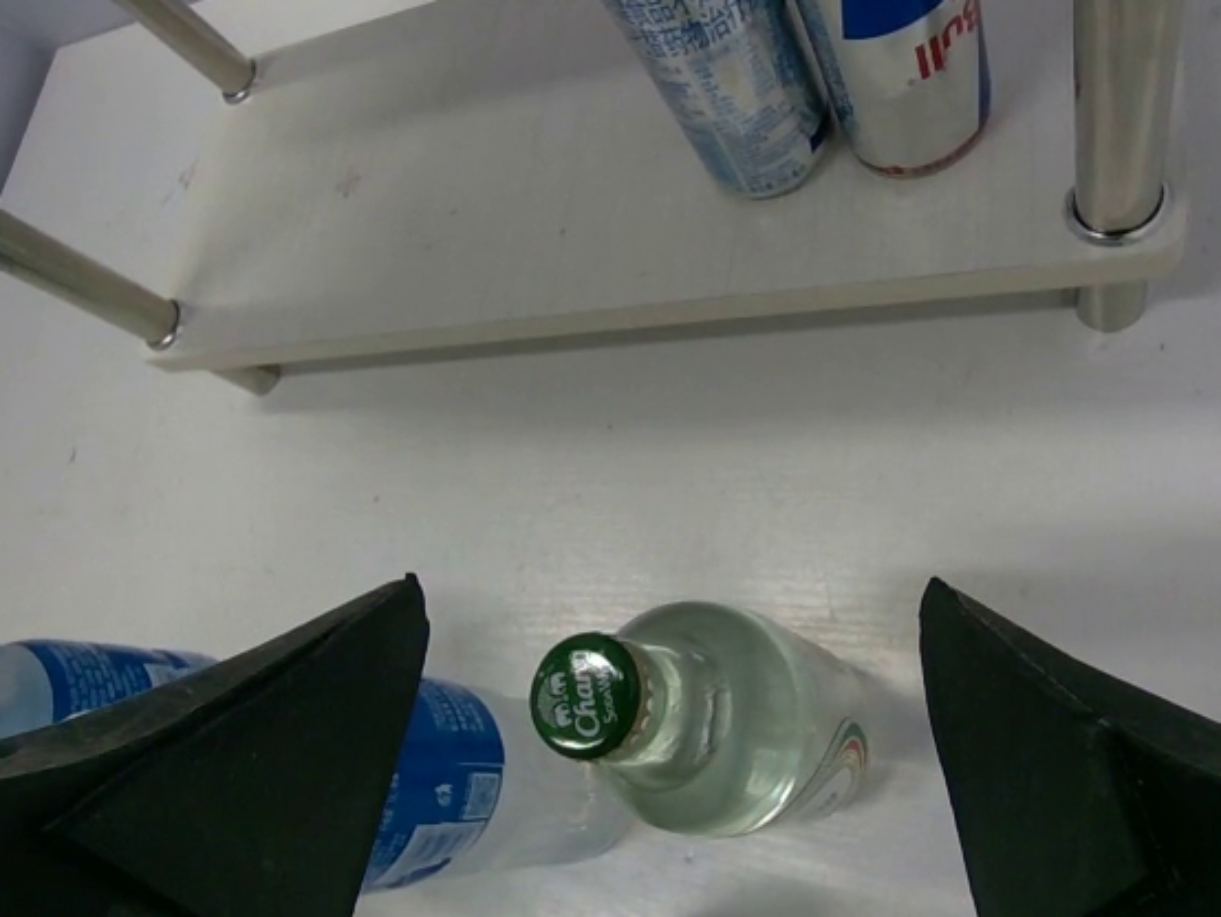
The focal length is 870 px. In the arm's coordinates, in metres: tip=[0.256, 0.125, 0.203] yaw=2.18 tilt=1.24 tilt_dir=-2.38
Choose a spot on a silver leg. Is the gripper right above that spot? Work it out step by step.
Silver leg: at (1129, 16)
Where the gripper would land: (908, 707)
Offset right in the image ≈ 0.094 m
Offset up in the image ≈ 0.136 m
Image right, in the arm's axes = (cos(yaw), sin(yaw)) = (cos(2.18), sin(2.18)) = (-0.572, 0.820)
Image up, in the arm's axes = (-sin(yaw), cos(yaw)) = (-0.820, -0.572)
Move = offset right * image right + offset up * image up = 0.094 * (-0.572, 0.820) + 0.136 * (-0.820, -0.572) = (-0.165, -0.001) m
Goal = tip + move = (0.256, 0.125) + (-0.165, -0.001) = (0.091, 0.124) m
Length of the move = sqrt((-0.165)^2 + (-0.001)^2) = 0.165 m
Lined up (within 0.02 m)? 0.165 >= 0.02, so no
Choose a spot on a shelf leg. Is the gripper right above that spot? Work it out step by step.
Shelf leg: at (12, 247)
Where the gripper would land: (908, 707)
Offset right in the image ≈ -0.351 m
Offset up in the image ≈ 0.201 m
Image right, in the arm's axes = (cos(yaw), sin(yaw)) = (cos(2.18), sin(2.18)) = (-0.572, 0.820)
Image up, in the arm's axes = (-sin(yaw), cos(yaw)) = (-0.820, -0.572)
Move = offset right * image right + offset up * image up = -0.351 * (-0.572, 0.820) + 0.201 * (-0.820, -0.572) = (0.036, -0.403) m
Goal = tip + move = (0.256, 0.125) + (0.036, -0.403) = (0.292, -0.278) m
Length of the move = sqrt(0.036^2 + (-0.403)^2) = 0.405 m
Lined up (within 0.02 m)? 0.405 >= 0.02, so no
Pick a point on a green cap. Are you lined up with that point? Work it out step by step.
Green cap: at (585, 699)
Where the gripper would land: (908, 707)
Offset right in the image ≈ -0.034 m
Offset up in the image ≈ -0.012 m
Image right, in the arm's axes = (cos(yaw), sin(yaw)) = (cos(2.18), sin(2.18)) = (-0.572, 0.820)
Image up, in the arm's axes = (-sin(yaw), cos(yaw)) = (-0.820, -0.572)
Move = offset right * image right + offset up * image up = -0.034 * (-0.572, 0.820) + (-0.012) * (-0.820, -0.572) = (0.029, -0.021) m
Goal = tip + move = (0.256, 0.125) + (0.029, -0.021) = (0.285, 0.104) m
Length of the move = sqrt(0.029^2 + (-0.021)^2) = 0.036 m
Lined up (within 0.02 m)? 0.036 >= 0.02, so no
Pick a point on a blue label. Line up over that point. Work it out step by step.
Blue label: at (444, 794)
Where the gripper would land: (908, 707)
Offset right in the image ≈ -0.107 m
Offset up in the image ≈ -0.030 m
Image right, in the arm's axes = (cos(yaw), sin(yaw)) = (cos(2.18), sin(2.18)) = (-0.572, 0.820)
Image up, in the arm's axes = (-sin(yaw), cos(yaw)) = (-0.820, -0.572)
Move = offset right * image right + offset up * image up = -0.107 * (-0.572, 0.820) + (-0.030) * (-0.820, -0.572) = (0.086, -0.071) m
Goal = tip + move = (0.256, 0.125) + (0.086, -0.071) = (0.342, 0.054) m
Length of the move = sqrt(0.086^2 + (-0.071)^2) = 0.112 m
Lined up already (within 0.02 m)? 0.112 >= 0.02, so no
